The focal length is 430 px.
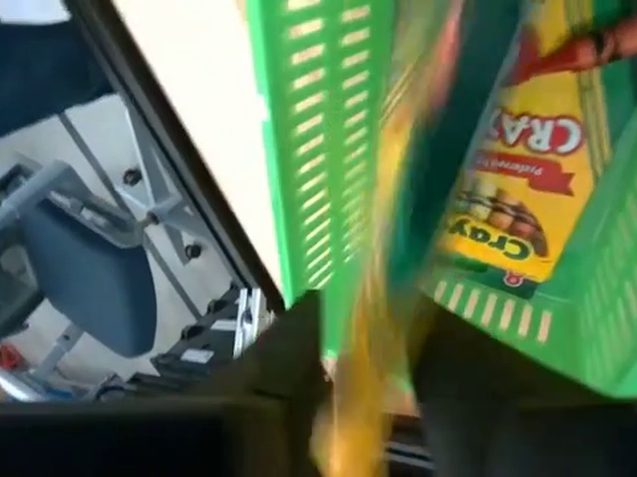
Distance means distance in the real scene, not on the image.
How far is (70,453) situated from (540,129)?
0.446 feet

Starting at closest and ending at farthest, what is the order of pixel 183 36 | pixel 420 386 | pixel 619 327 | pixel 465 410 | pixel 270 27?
pixel 465 410 < pixel 420 386 < pixel 270 27 < pixel 619 327 < pixel 183 36

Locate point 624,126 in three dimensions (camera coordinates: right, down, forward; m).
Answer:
(0.085, -0.031, 0.117)

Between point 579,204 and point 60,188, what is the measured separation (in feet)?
4.11

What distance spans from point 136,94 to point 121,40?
2.9cm

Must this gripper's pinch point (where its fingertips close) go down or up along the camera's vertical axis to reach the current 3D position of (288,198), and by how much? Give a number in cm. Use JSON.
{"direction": "up", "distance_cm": 3.1}

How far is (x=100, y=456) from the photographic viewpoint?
0.118 ft

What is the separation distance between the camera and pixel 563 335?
166mm

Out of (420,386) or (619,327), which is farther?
(619,327)

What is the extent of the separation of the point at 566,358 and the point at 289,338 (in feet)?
0.44

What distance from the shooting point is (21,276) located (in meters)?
1.36

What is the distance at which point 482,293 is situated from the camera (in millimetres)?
180

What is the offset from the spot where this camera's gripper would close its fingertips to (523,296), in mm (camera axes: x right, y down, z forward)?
(70, 5, 62)

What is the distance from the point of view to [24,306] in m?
1.37

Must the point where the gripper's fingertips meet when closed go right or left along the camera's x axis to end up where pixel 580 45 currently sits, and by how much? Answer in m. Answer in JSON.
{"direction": "right", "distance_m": 0.056}

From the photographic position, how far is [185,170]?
10.60 inches

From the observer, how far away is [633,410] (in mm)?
36

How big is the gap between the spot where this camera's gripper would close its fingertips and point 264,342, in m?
0.04

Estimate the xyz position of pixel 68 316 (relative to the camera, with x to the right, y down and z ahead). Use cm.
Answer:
(-79.3, 24.6, 137.7)

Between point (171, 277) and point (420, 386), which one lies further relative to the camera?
point (171, 277)

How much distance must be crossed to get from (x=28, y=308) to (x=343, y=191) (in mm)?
1559

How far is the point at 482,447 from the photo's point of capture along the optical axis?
64 millimetres

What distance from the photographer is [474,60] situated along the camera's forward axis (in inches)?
4.75

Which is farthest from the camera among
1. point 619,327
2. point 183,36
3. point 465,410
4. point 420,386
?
point 183,36

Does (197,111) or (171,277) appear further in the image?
(171,277)

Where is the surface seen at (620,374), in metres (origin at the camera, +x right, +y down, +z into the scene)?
(0.092, 0.041, 0.129)

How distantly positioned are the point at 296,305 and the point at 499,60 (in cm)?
9.0
